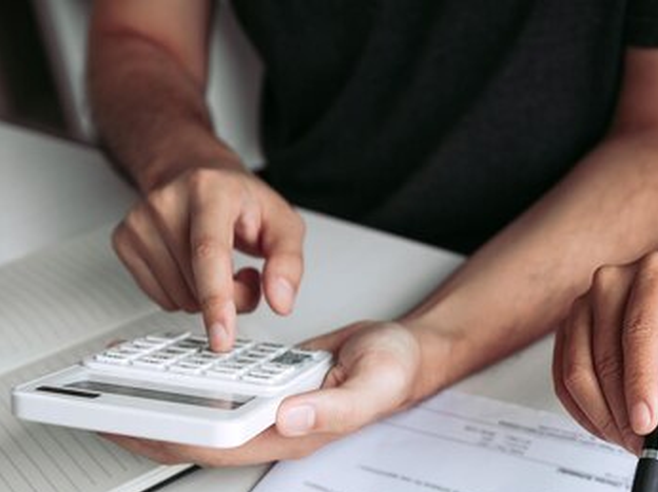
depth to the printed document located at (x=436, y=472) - 27.3 inches
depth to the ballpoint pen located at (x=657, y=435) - 24.6 inches
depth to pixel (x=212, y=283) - 28.2 inches
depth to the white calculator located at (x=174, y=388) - 25.7 inches
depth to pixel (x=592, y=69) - 39.0 inches
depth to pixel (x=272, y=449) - 27.0 inches
